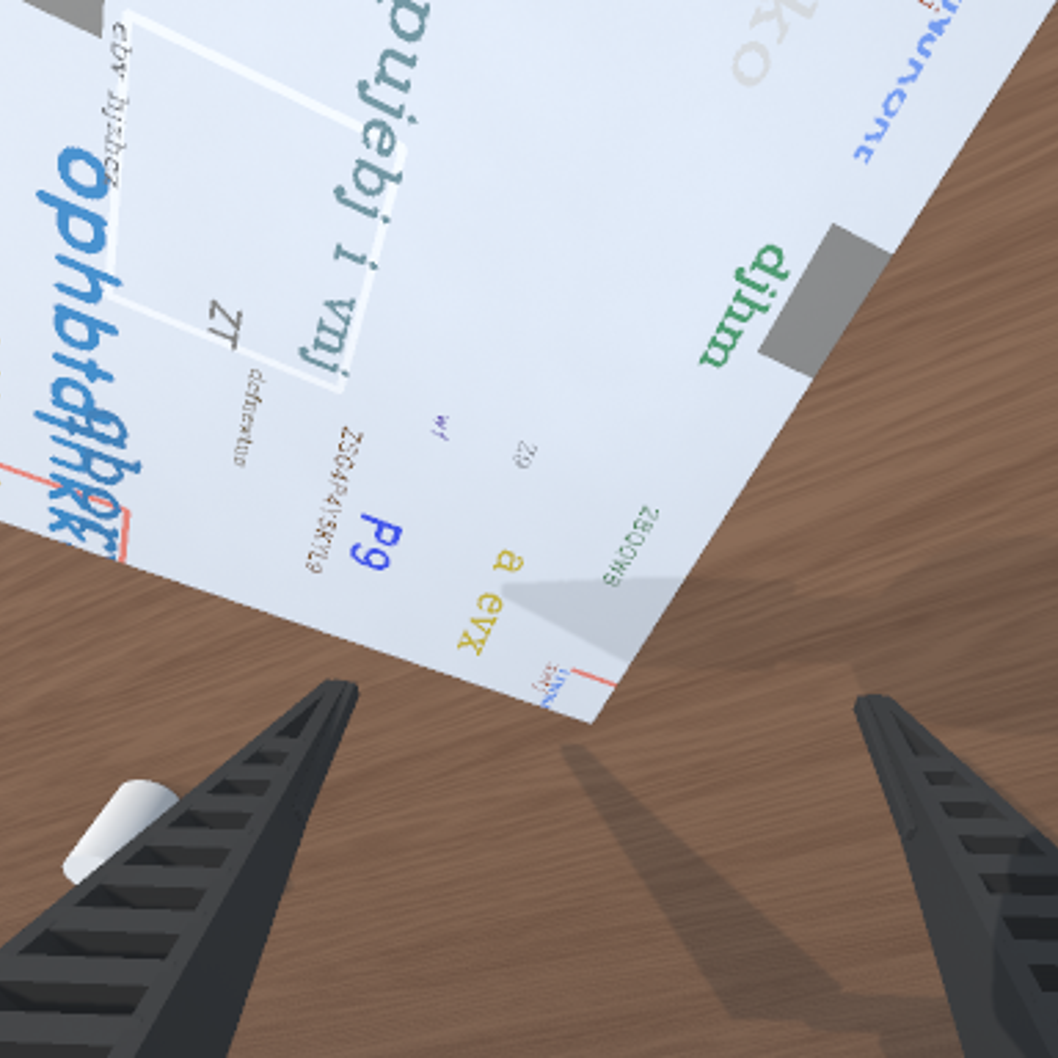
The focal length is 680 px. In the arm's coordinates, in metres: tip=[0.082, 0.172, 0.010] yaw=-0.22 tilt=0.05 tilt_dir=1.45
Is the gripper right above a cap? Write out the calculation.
Cap: at (119, 825)
Going straight down, the gripper lands at: (608, 584)
Gap right in the image ~ -0.143 m
Gap up in the image ~ -0.081 m
Image right, in the arm's axes = (cos(yaw), sin(yaw)) = (cos(-0.22), sin(-0.22)) = (0.976, -0.218)
Image up, in the arm's axes = (-sin(yaw), cos(yaw)) = (0.218, 0.976)
Move = gap right * image right + gap up * image up = -0.143 * (0.976, -0.218) + (-0.081) * (0.218, 0.976) = (-0.157, -0.048) m
Target = tip + move = (0.082, 0.172) + (-0.157, -0.048) = (-0.075, 0.124) m
Distance to move = sqrt((-0.157)**2 + (-0.048)**2) = 0.164 m
Lined up (within 0.02 m)? 0.164 >= 0.02, so no
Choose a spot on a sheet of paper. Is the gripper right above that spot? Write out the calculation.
Sheet of paper: at (400, 287)
Going straight down, the gripper lands at: (608, 584)
Gap right in the image ~ -0.041 m
Gap up in the image ~ 0.071 m
Image right, in the arm's axes = (cos(yaw), sin(yaw)) = (cos(-0.22), sin(-0.22)) = (0.976, -0.218)
Image up, in the arm's axes = (-sin(yaw), cos(yaw)) = (0.218, 0.976)
Move = gap right * image right + gap up * image up = -0.041 * (0.976, -0.218) + 0.071 * (0.218, 0.976) = (-0.025, 0.078) m
Target = tip + move = (0.082, 0.172) + (-0.025, 0.078) = (0.057, 0.250) m
Distance to move = sqrt((-0.025)**2 + 0.078**2) = 0.082 m
Lined up (within 0.02 m)? 0.082 >= 0.02, so no
